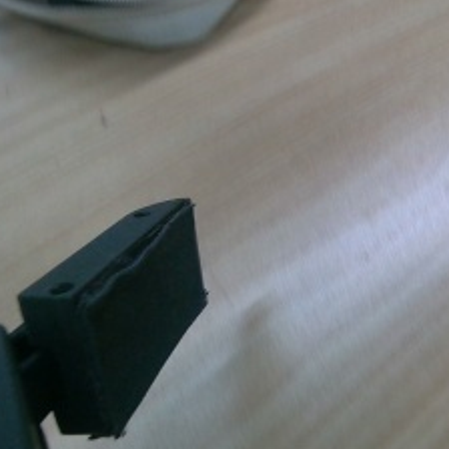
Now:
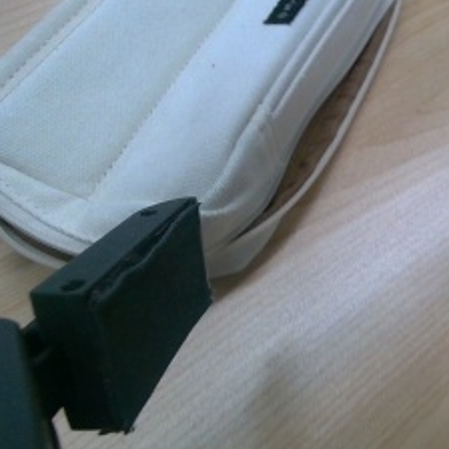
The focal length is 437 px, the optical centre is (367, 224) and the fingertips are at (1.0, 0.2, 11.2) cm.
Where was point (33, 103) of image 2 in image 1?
out of view
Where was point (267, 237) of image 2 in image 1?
[220, 7]
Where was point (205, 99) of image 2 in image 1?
out of view
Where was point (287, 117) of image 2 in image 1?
out of view
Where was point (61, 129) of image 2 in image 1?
out of view
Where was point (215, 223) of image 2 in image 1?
out of view
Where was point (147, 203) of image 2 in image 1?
out of view
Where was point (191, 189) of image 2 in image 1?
out of view
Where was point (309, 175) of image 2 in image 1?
out of view
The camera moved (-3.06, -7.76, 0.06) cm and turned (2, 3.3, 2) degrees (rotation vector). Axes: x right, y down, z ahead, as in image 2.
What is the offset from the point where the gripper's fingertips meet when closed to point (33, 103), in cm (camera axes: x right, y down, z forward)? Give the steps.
Same point in image 1: out of view, so can't triangulate
Depth ≈ 14.3 cm
Right of the camera ≈ -11.1 cm
Down from the camera ≈ -4.0 cm
Offset = (right, down, depth) - fingertips = (-11.1, -4.0, 14.3) - (1.0, 0.2, 11.2) = (-12.1, -4.2, 3.1) cm
Between the fingers? no
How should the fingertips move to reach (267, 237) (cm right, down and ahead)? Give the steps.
Same point in image 1: (220, 7)
Lens distortion: small
Corrected for the turn = (220, 7) rotated by (-2, -3.3, -2) degrees = (187, 27)
Parallax in y = 27 - 237 = -210 px
Pixels from centre = 27 - 224 = -197 px
Depth = (focal length * move down - pixels from centre * move ahead) / parallax = (437 * (-7.76) - (-197) * 0.06) / (-210) = (-3391.12 - (-11.82)) / (-210) = -3379.3 / (-210) = 16.1 cm
Right of the camera = (x - centre x) * depth / focal length = (267 - 367) * 16.1 / 437 = -3.7 cm
Down from the camera = (y - centre y) * depth / focal length = (237 - 224) * 16.1 / 437 = 0.5 cm
Offset = (right, down, depth) - fingertips = (-3.7, 0.5, 16.1) - (1.0, 0.2, 11.2) = (-4.7, 0.3, 4.9) cm
Between the fingers? no
